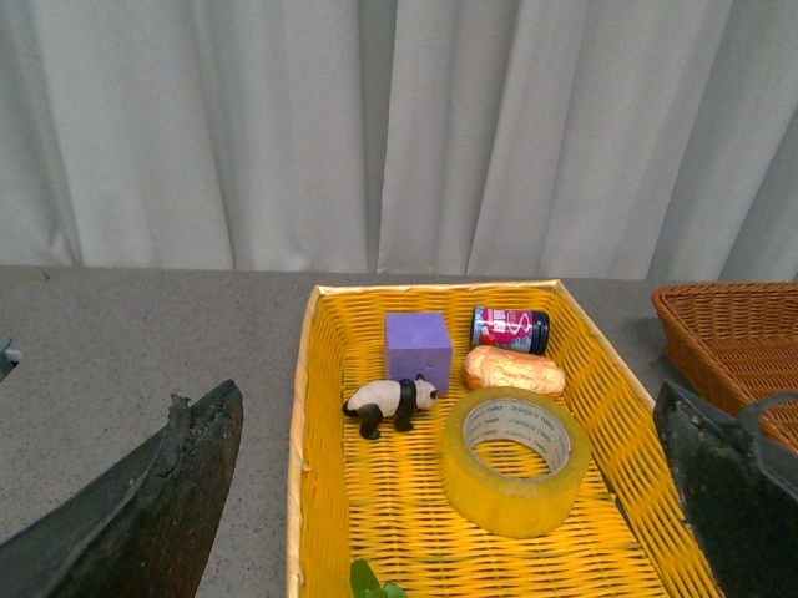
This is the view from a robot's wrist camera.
Using the camera axes x right, y down, z forward, what are the x, y, z coordinates of the yellow tape in inches?
(3.2, 5.5, 13.6)

